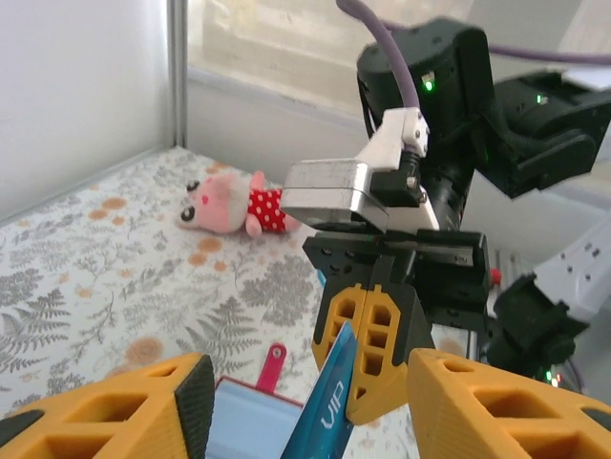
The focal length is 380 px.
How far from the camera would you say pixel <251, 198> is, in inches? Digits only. 25.5
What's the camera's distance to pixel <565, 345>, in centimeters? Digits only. 40.7
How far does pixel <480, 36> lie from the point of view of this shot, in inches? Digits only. 8.0
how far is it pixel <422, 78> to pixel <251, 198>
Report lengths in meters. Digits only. 0.469
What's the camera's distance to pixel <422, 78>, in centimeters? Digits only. 20.4
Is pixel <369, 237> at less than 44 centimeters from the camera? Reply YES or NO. YES
